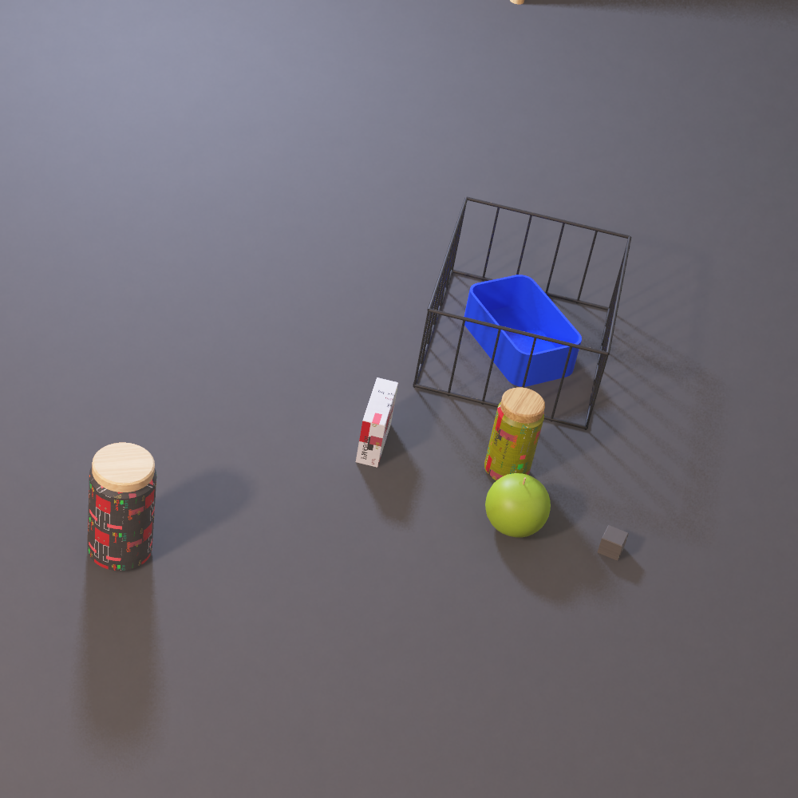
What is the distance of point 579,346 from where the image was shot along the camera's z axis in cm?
222.3

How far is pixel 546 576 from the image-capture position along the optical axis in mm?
2093

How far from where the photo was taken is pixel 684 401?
2387 mm

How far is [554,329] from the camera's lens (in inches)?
95.53

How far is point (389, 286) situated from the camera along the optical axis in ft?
8.173

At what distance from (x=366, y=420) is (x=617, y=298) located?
414 millimetres

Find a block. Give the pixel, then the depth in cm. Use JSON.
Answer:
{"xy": [613, 543], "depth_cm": 211.5}

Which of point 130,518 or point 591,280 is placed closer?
point 130,518

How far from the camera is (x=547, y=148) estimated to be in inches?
111.85

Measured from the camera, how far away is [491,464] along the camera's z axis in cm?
219.3

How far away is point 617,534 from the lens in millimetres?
2127

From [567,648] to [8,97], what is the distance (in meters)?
1.350

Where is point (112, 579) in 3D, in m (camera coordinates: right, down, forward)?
(-0.339, 0.213, 1.990)

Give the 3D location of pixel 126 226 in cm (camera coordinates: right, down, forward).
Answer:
(-40.6, -25.8, 251.2)

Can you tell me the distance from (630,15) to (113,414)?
59.99 inches

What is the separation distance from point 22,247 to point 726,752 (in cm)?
122.3

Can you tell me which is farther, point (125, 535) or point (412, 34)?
point (412, 34)

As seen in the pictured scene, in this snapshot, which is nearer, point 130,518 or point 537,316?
point 130,518
